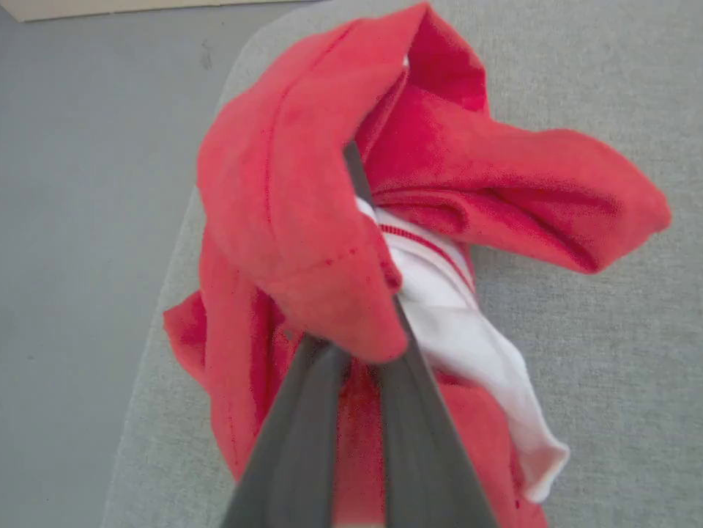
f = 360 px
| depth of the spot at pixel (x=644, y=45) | 177 mm |
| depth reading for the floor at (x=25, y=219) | 709 mm |
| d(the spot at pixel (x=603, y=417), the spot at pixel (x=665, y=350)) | 35 mm |
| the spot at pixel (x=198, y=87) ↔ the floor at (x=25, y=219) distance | 457 mm |
